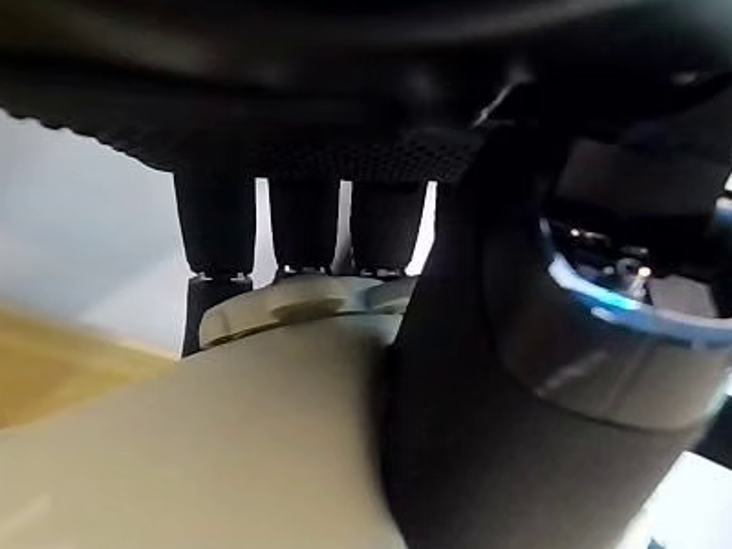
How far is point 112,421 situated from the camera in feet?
0.30

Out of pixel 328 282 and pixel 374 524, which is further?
pixel 328 282

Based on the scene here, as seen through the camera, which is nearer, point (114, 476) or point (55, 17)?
point (55, 17)

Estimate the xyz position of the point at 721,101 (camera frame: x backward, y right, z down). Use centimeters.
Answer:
(-5.7, 3.6, -1.7)

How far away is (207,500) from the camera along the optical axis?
0.249 feet

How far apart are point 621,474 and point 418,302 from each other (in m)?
0.03

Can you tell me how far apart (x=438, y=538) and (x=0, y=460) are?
7.5 centimetres

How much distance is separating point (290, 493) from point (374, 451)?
1.3cm

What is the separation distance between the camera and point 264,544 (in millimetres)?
71

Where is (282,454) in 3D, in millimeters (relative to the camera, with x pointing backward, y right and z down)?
(-80, -12, 26)

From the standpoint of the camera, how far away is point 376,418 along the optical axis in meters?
0.08

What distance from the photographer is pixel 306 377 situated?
3.57 inches

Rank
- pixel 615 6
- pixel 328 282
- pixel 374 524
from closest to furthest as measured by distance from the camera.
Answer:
pixel 615 6
pixel 374 524
pixel 328 282

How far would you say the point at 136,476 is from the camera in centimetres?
8.1

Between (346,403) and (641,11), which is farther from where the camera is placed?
(346,403)

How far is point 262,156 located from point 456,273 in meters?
0.04

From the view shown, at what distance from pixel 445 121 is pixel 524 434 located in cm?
3.5

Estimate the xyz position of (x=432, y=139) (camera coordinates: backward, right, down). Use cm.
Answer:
(-7.0, 0.8, -1.7)

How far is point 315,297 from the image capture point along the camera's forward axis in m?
0.12

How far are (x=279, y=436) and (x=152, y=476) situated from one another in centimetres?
1.9

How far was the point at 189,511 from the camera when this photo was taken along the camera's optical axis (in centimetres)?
7.5

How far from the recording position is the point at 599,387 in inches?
2.15

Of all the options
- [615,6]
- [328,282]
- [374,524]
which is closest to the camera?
[615,6]
